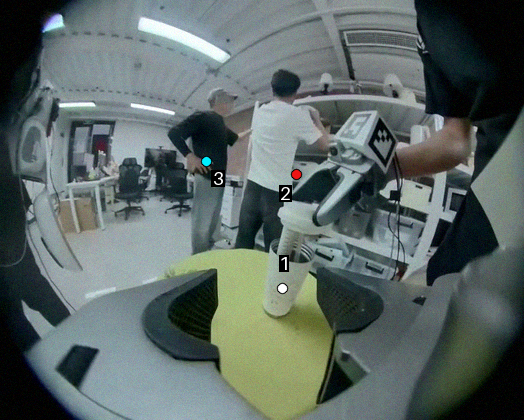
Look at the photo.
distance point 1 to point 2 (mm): 1226
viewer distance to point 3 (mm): 924
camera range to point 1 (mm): 196
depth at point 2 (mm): 1275
